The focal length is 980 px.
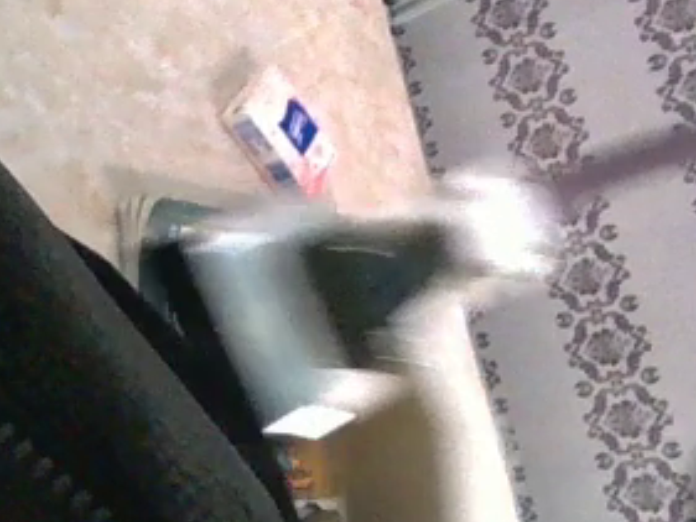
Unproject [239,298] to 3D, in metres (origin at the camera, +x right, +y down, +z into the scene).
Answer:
(-0.017, 0.006, 0.152)

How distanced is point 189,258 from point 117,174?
0.372 m

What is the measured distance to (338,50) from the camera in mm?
739

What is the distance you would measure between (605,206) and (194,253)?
700mm

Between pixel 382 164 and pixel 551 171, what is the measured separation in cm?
17.1

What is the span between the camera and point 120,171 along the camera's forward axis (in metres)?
0.515

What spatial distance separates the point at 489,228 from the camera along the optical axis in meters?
0.158

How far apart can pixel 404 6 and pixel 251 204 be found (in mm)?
370

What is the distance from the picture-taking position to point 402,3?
89.2cm

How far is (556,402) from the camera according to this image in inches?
33.17

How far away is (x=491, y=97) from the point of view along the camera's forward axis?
866 millimetres

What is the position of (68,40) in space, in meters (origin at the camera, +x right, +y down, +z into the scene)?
(-0.150, -0.118, 0.509)

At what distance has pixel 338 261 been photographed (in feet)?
0.510

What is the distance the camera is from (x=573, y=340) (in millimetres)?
833

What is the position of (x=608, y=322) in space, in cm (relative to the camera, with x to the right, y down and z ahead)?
(21.1, 5.0, 81.6)

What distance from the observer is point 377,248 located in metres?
0.157

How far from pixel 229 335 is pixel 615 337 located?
702 mm

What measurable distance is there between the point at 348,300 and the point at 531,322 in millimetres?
715
